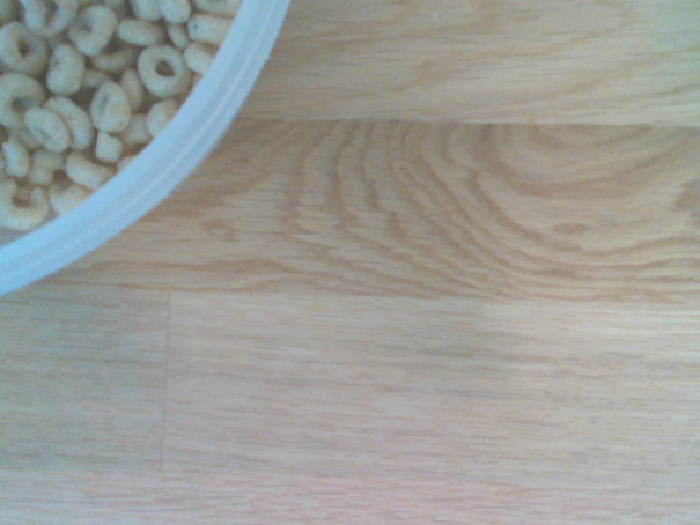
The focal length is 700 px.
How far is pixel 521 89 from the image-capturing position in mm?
199

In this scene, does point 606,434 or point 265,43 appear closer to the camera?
point 265,43

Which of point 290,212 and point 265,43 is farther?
point 290,212

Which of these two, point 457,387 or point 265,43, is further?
point 457,387

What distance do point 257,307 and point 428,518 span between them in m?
0.075

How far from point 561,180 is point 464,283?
4.0 cm

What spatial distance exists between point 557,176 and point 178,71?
0.345 ft

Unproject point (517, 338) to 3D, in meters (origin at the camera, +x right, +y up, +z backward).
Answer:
(0.047, -0.021, -0.195)

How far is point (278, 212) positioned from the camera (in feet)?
0.652

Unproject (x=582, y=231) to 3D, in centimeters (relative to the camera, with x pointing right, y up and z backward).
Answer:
(6.5, 0.9, -19.6)

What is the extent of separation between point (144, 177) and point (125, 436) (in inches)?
4.04

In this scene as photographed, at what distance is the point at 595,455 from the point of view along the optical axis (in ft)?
0.635

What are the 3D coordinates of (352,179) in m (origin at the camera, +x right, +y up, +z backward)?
(0.001, 0.024, -0.199)

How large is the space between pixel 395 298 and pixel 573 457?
6.5 cm

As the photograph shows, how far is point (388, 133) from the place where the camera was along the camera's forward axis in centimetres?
19.9

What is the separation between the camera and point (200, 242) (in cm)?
19.9

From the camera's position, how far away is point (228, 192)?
0.199 meters

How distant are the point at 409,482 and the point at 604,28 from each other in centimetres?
13.9

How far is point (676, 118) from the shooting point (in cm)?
19.7

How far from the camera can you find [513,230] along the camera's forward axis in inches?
7.74

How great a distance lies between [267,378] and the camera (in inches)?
7.74
